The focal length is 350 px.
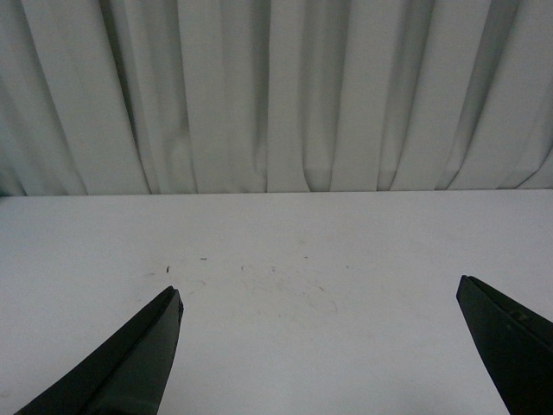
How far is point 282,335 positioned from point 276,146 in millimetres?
309

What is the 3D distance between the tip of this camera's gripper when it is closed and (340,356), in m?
0.318

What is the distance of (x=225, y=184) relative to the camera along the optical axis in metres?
0.597

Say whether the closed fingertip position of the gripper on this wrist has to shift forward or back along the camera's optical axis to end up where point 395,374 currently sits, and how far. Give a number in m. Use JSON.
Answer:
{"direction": "forward", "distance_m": 0.260}

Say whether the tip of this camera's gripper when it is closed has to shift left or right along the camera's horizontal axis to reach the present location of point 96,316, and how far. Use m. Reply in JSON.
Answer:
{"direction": "left", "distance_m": 0.236}

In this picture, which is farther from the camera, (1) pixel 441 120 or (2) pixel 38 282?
(1) pixel 441 120

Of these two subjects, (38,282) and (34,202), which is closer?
(38,282)

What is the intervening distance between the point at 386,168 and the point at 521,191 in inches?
12.79

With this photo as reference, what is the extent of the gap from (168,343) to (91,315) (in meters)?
0.412

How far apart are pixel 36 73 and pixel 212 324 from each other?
0.468 meters

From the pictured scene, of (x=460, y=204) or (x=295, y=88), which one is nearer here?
(x=295, y=88)

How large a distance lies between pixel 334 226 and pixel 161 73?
38.6cm

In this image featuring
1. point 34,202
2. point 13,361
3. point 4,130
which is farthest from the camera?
point 34,202

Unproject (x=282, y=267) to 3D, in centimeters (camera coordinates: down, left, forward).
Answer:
(8.4, -0.8, 51.8)

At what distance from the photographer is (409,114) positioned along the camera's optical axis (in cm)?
57.5

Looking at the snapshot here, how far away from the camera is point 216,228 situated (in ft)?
2.036

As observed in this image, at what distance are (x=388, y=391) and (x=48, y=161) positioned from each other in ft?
2.098

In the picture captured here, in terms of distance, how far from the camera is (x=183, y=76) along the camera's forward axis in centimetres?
52.1

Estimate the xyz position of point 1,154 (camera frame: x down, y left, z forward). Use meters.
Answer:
(-0.103, 0.495, 0.612)

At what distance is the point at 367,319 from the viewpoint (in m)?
0.424

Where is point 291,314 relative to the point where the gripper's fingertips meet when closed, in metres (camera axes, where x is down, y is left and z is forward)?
(0.106, -0.011, 0.332)

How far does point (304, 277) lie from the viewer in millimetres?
494

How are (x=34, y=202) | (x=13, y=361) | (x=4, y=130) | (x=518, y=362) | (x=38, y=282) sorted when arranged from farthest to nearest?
(x=34, y=202)
(x=4, y=130)
(x=38, y=282)
(x=13, y=361)
(x=518, y=362)

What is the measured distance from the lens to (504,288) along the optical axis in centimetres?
48.0

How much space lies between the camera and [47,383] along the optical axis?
35.3 centimetres

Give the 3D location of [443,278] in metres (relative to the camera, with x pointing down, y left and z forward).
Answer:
(0.098, -0.243, 0.499)

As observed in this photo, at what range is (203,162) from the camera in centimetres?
58.8
